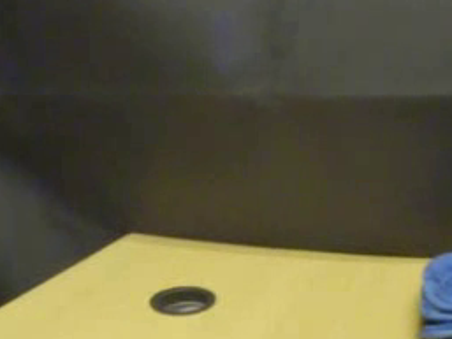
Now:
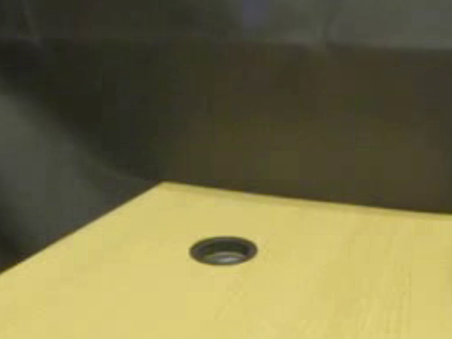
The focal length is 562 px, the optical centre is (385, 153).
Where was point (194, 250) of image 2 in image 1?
[155, 300]
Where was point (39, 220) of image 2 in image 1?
[11, 271]
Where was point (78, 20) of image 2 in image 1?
[39, 74]
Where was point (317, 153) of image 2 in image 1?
[275, 200]
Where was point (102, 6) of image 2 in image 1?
[61, 60]
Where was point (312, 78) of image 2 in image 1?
[265, 126]
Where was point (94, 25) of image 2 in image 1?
[54, 79]
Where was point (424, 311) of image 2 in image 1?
out of view
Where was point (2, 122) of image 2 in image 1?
out of view
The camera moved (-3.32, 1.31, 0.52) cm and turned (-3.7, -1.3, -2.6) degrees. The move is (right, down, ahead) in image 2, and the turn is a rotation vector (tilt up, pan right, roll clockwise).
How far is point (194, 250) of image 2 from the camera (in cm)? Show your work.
In image 1: (155, 300)
Lens distortion: too large to triangulate
Depth by eye ≈ 45.6 cm
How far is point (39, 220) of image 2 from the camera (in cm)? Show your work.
In image 1: (11, 271)
Lens distortion: too large to triangulate
Depth by eye ≈ 58.5 cm
